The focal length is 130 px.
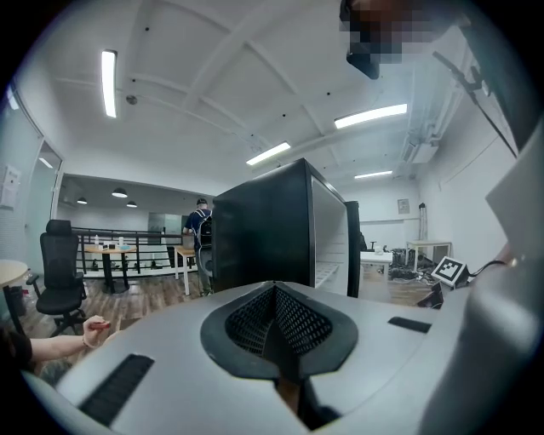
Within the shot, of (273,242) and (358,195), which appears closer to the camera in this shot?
(273,242)

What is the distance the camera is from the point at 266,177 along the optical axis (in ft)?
0.869

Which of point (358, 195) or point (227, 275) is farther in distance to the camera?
point (358, 195)

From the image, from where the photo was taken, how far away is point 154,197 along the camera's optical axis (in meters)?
3.170

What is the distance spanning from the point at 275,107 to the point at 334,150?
83.99 inches

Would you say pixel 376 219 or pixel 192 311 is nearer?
pixel 192 311

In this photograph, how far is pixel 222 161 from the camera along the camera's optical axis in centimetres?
372.0

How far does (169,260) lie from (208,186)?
7.741 ft

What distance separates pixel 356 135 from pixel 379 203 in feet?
9.471

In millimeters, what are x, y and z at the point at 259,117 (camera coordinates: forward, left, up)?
(2609, 301, 2356)

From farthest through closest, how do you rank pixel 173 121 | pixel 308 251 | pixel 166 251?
pixel 166 251 → pixel 173 121 → pixel 308 251

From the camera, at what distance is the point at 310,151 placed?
3.437 metres

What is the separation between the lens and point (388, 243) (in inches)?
151.05

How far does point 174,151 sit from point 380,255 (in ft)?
15.716

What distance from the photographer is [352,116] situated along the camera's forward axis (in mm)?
1516

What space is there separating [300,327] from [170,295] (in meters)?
2.652

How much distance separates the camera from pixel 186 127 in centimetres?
256.1

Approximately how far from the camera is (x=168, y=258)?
9.397 feet

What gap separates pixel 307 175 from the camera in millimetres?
210

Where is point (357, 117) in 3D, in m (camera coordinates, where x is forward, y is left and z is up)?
(1.505, -1.327, 1.581)

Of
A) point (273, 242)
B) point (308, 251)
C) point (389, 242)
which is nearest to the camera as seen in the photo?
point (308, 251)

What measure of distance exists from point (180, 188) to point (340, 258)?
12.114 ft

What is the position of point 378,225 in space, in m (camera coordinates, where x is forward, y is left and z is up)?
(4.125, -4.079, -0.279)
